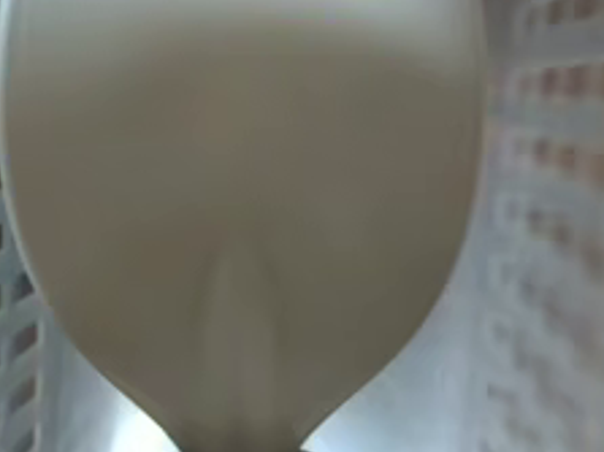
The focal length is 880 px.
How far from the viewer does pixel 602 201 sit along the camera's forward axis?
0.201 m

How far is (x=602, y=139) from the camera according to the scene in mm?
199

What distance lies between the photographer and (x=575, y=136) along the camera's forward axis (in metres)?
0.199

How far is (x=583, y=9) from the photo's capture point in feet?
0.639

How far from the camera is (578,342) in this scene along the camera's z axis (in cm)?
20.6

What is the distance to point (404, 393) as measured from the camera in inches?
8.31

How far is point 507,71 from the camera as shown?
0.198 metres

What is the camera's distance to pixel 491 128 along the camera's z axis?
200mm

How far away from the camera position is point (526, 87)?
198 mm
